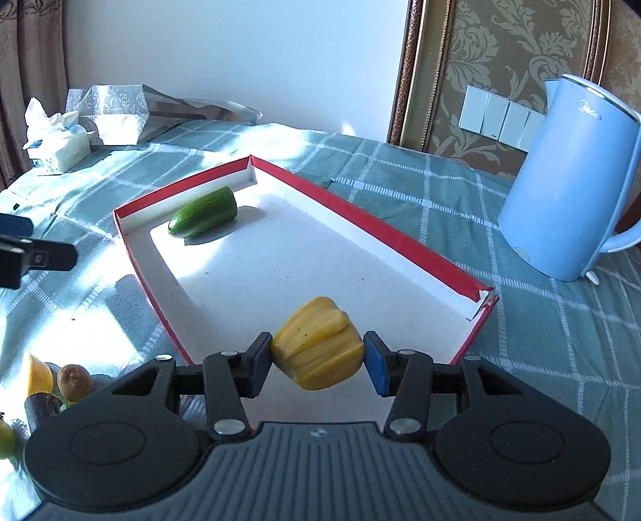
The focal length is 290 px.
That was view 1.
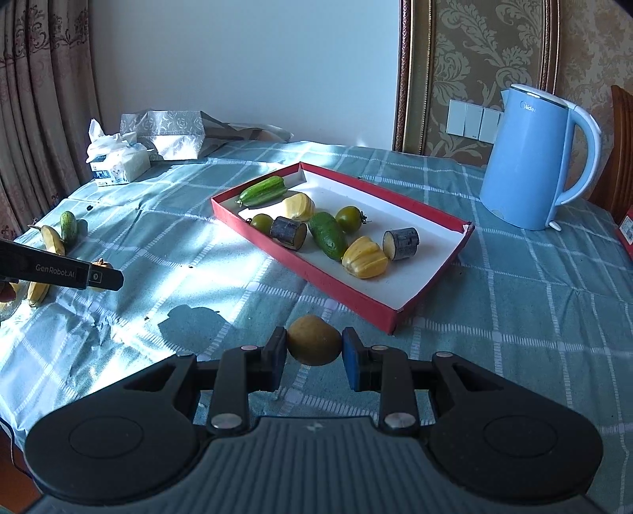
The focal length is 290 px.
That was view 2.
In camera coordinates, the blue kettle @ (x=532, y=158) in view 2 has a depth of 35.1 centimetres.
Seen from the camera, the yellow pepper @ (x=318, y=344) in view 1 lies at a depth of 12.5 centimetres.
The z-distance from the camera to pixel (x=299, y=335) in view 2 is 13.2 centimetres.
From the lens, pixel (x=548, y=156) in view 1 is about 25.0 centimetres away.
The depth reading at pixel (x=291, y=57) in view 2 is 66.5 centimetres.
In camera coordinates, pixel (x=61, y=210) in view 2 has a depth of 50.7 centimetres.
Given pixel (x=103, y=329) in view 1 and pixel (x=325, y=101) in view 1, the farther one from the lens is pixel (x=325, y=101) in view 1.
